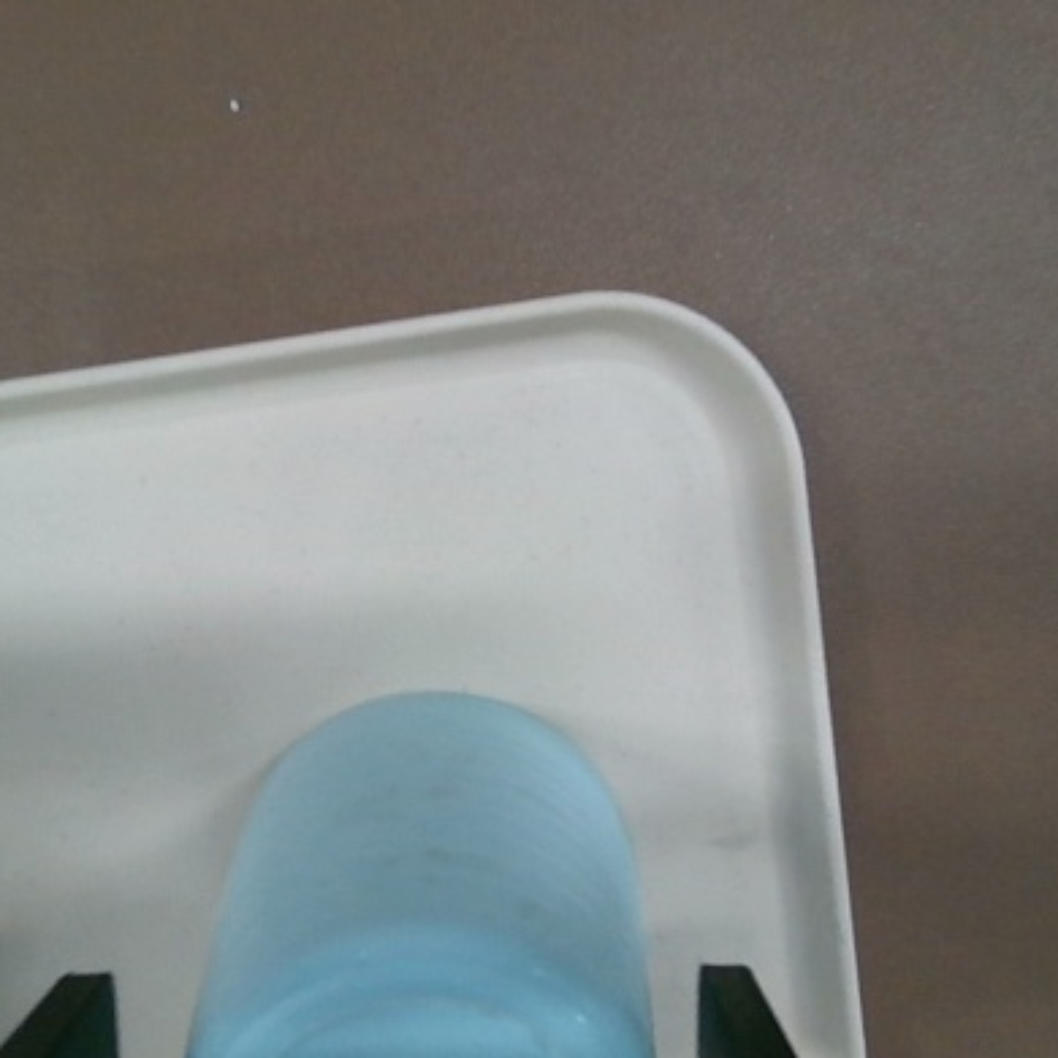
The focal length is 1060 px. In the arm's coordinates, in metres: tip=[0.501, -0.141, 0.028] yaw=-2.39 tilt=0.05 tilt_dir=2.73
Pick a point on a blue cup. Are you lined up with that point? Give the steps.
Blue cup: at (424, 977)
Where the gripper would land: (411, 995)
Offset right in the image ~ 0.003 m
Offset up in the image ~ 0.027 m
Image right, in the arm's axes = (cos(yaw), sin(yaw)) = (cos(-2.39), sin(-2.39)) = (-0.731, -0.683)
Image up, in the arm's axes = (-sin(yaw), cos(yaw)) = (0.683, -0.731)
Move = offset right * image right + offset up * image up = 0.003 * (-0.731, -0.683) + 0.027 * (0.683, -0.731) = (0.016, -0.022) m
New position = tip + move = (0.501, -0.141) + (0.016, -0.022) = (0.517, -0.163) m
Distance to move = sqrt(0.016**2 + (-0.022)**2) = 0.027 m
Lined up (within 0.02 m)? 0.027 >= 0.02, so no
